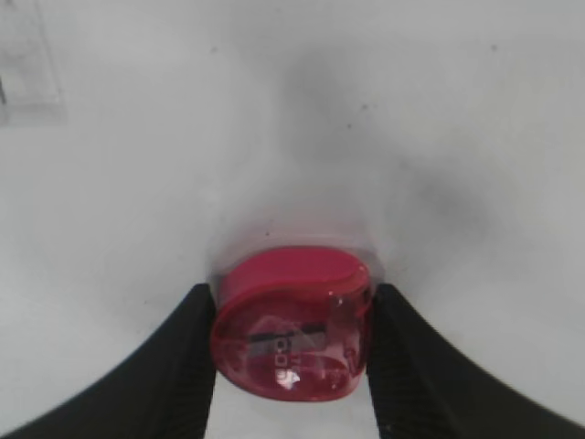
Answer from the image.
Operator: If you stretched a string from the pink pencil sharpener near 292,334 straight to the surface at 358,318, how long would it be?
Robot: About 16 millimeters.
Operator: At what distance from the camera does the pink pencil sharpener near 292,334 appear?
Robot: About 109 millimeters.
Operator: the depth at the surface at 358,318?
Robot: About 108 millimeters.
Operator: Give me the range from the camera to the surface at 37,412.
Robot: About 144 millimeters.
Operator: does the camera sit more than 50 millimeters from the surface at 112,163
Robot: Yes.
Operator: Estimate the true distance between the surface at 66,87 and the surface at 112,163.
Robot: About 20 millimeters.
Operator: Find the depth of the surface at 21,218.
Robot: About 116 millimeters.
